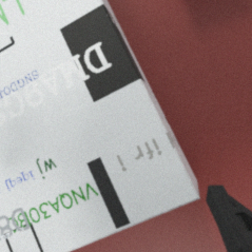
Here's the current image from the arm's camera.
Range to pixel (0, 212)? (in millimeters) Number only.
164
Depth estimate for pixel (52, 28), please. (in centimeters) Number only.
15.7
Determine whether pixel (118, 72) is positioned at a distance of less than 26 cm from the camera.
Yes
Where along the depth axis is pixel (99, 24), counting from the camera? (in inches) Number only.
6.0
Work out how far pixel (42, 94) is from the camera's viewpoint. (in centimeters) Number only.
15.9
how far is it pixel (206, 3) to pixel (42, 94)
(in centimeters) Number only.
10.5
